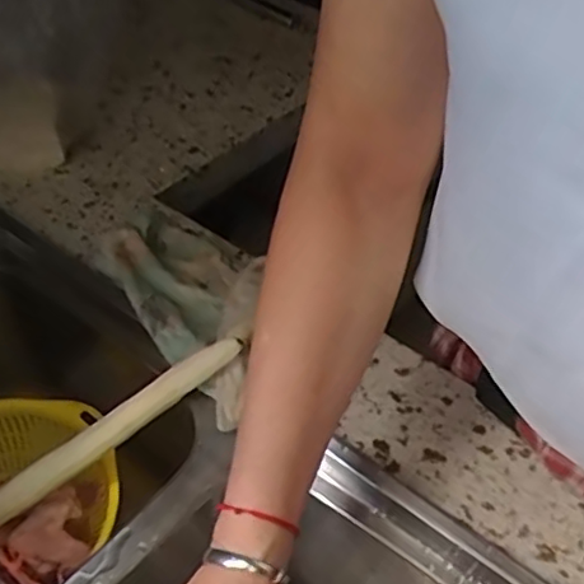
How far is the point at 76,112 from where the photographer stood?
70.3 centimetres

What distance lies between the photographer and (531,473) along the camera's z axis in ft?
1.597

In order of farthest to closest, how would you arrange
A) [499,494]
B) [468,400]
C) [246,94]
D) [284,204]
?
[246,94] > [468,400] > [499,494] > [284,204]

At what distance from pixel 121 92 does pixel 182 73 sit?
75mm

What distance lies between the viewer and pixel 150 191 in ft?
2.302

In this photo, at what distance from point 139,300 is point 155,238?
0.266 ft

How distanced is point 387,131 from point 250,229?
651 millimetres

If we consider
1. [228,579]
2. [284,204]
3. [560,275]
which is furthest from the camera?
[284,204]

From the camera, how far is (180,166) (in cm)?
73.2

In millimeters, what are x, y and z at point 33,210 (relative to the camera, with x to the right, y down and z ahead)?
(-239, -75, 675)

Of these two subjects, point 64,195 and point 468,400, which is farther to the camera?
point 64,195

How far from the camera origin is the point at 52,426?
664mm

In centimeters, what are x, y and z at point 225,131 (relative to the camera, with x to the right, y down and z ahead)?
(-7.1, -17.1, 78.2)

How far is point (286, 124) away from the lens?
0.811 meters

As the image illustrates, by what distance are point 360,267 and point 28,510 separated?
1.303 ft

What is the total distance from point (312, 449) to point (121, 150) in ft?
1.551

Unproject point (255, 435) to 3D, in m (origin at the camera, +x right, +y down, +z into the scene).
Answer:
(-0.019, 0.075, 0.368)

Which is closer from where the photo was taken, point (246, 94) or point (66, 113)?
point (66, 113)

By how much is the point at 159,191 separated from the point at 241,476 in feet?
1.315

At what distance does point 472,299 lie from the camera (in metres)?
0.334

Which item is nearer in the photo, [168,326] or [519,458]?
[519,458]

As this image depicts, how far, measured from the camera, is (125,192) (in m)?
0.700

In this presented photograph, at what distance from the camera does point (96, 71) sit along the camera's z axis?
27.88 inches
